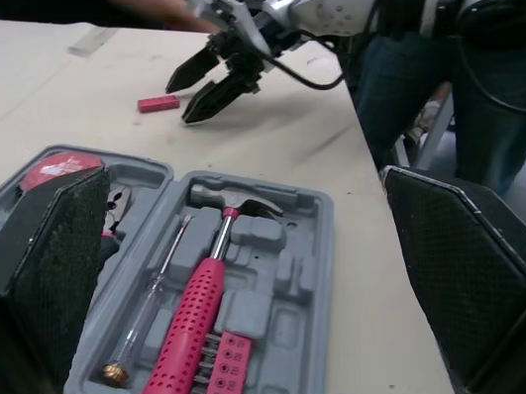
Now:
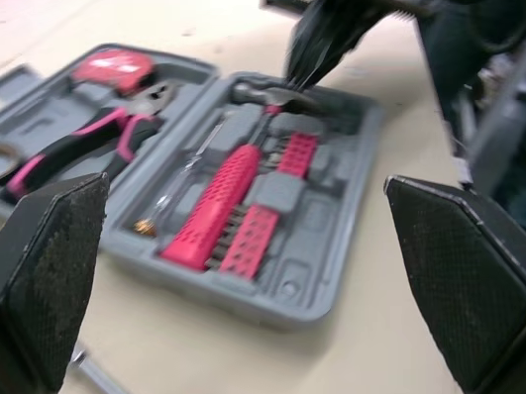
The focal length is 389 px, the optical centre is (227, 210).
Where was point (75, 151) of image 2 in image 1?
hidden
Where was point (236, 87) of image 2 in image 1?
[192, 188]
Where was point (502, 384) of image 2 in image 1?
on the gripper
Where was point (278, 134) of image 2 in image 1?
[239, 240]
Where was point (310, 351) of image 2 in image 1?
out of view
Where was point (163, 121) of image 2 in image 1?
[124, 235]
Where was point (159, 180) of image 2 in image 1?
[126, 309]
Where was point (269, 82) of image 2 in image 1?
[224, 181]
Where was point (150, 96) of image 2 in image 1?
[106, 207]
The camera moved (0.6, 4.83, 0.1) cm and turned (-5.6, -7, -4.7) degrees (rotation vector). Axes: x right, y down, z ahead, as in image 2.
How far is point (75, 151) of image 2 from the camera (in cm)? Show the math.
Same point in image 1: hidden, so can't triangulate
Depth ≈ 24.1 cm
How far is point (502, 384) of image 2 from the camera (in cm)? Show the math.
Same point in image 1: it moves with the camera, so can't triangulate
Depth ≈ 6.3 cm
